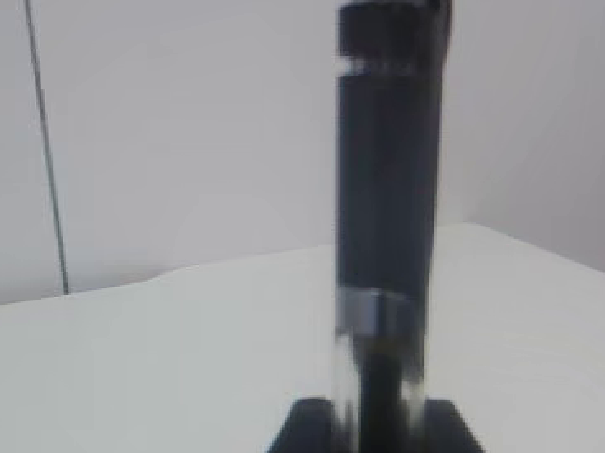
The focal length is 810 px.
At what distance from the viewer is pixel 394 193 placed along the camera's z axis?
8.2 cm

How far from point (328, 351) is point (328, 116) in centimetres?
32.3

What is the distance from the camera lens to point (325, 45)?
0.878m

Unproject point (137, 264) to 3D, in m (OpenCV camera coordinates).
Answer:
(-0.171, 0.040, 0.857)

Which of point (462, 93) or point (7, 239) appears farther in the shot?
point (462, 93)

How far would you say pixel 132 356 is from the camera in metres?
0.670

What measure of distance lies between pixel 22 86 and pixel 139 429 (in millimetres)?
362

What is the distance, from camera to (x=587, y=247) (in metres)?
1.124

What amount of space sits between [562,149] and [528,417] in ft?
1.894

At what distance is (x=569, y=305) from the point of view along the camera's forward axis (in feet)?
2.486

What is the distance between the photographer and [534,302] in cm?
76.4

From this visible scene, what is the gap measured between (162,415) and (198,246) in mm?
321

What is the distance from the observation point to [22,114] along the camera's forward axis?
770 millimetres

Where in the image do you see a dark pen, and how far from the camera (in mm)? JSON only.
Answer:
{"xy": [389, 126], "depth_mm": 81}

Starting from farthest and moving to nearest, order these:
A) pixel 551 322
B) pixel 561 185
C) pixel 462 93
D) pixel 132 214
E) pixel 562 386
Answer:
1. pixel 561 185
2. pixel 462 93
3. pixel 132 214
4. pixel 551 322
5. pixel 562 386

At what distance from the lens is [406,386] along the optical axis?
0.085 m

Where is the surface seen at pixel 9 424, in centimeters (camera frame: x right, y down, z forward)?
(-20.1, 13.7, 57.5)
